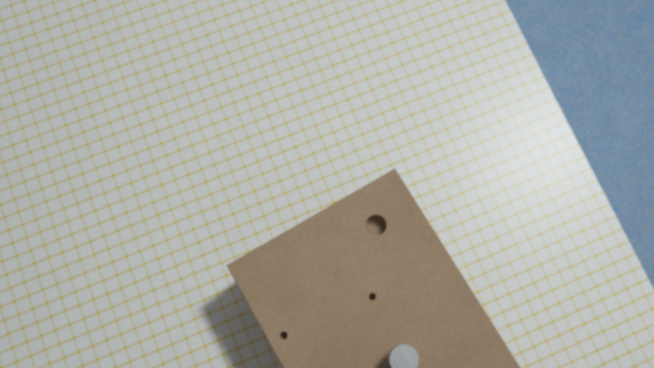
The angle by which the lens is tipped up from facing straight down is 16 deg.
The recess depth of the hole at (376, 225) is 0.8 cm.
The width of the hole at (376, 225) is 1.3 cm.
